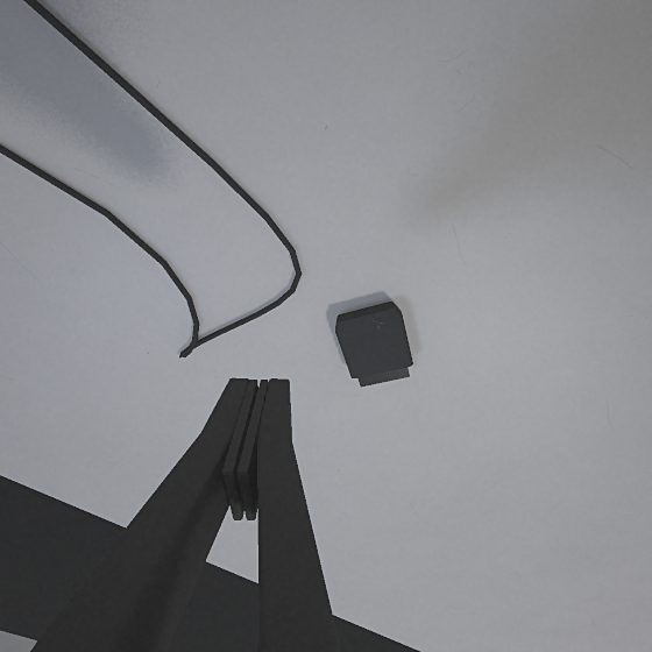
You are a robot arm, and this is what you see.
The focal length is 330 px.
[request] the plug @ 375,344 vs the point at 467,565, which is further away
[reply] the point at 467,565
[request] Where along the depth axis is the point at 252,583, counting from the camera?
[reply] 2.202 m
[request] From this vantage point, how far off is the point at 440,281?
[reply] 0.165 m
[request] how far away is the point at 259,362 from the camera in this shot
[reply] 0.195 m
